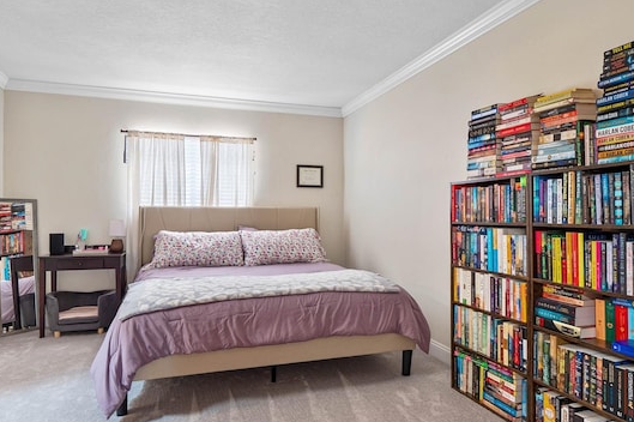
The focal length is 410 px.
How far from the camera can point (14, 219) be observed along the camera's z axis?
4.00 metres

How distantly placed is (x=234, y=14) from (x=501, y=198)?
212cm

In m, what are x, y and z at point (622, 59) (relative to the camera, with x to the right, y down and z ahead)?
(1.35, -0.67, 1.86)

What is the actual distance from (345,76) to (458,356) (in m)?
2.75

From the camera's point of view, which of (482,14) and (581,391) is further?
(482,14)

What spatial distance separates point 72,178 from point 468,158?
3.99 meters

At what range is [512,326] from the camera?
237cm

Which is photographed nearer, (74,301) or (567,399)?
(567,399)

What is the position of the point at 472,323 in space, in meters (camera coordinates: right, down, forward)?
(1.00, 0.72, 2.66)

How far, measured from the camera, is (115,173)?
4.48 meters

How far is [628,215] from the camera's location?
1815mm

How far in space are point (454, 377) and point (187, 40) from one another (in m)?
3.20

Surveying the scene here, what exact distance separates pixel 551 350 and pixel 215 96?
4060 millimetres

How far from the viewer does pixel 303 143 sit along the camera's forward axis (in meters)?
5.22

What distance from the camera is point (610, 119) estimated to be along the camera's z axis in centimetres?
189

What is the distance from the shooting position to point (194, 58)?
3.54 metres

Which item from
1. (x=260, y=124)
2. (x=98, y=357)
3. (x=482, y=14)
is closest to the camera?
(x=98, y=357)

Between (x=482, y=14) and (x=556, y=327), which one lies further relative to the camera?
(x=482, y=14)

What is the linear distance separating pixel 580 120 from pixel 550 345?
3.75 ft

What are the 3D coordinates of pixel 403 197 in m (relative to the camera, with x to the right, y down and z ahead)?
(0.83, -0.13, 3.95)

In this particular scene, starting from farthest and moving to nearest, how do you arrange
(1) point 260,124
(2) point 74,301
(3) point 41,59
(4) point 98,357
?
(1) point 260,124 > (2) point 74,301 > (3) point 41,59 > (4) point 98,357

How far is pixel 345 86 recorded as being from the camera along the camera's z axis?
4.43 m

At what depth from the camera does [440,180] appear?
11.2 ft
